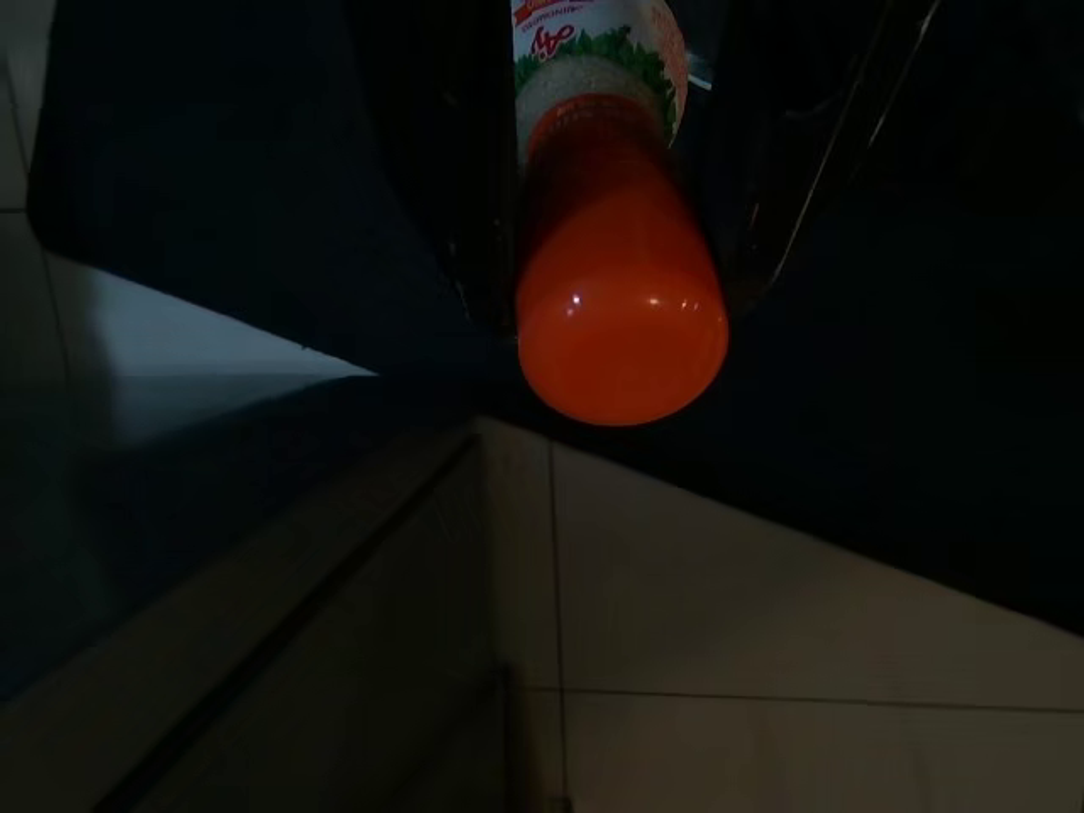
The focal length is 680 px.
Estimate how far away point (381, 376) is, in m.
0.777
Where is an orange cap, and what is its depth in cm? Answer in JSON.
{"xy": [619, 300], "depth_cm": 7.2}
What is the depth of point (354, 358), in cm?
77.4
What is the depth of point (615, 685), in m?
0.857
